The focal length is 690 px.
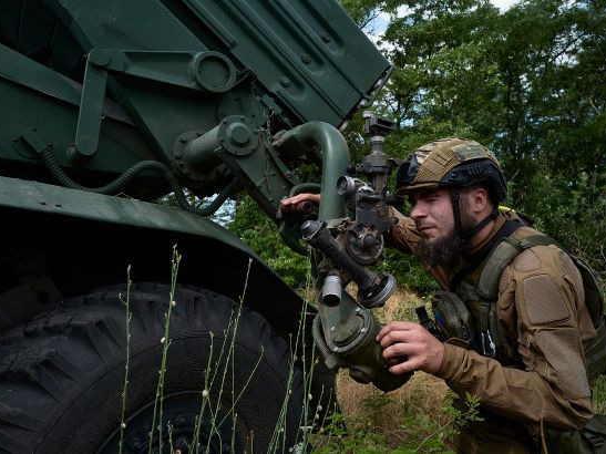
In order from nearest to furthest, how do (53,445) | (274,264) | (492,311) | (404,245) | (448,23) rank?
1. (53,445)
2. (492,311)
3. (404,245)
4. (274,264)
5. (448,23)

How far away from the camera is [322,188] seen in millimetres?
2876

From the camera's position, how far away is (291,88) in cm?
373

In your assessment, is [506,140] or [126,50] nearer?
[126,50]

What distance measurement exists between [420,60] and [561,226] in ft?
30.5

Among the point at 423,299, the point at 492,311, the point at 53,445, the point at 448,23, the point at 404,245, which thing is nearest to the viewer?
the point at 53,445

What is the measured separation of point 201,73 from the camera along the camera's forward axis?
3.34 m

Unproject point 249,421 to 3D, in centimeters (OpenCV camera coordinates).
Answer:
(-21, 76, 269)

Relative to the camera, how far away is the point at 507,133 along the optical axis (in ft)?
78.6

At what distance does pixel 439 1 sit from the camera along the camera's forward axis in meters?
22.4

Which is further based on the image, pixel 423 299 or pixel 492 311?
pixel 423 299

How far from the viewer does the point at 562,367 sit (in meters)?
2.45

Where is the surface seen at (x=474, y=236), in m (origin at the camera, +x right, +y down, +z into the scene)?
(0.75, 0.04, 3.03)

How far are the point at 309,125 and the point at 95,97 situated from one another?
963 mm

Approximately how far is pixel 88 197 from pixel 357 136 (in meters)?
16.6

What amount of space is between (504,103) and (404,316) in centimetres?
1880

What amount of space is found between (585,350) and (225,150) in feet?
5.75

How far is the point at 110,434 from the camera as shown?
2.27m

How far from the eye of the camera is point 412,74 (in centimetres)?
1880

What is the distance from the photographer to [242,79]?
11.5ft

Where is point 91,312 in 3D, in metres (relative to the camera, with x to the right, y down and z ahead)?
(-0.72, 0.29, 2.35)

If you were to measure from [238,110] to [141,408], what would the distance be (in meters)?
1.70

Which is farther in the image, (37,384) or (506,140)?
(506,140)
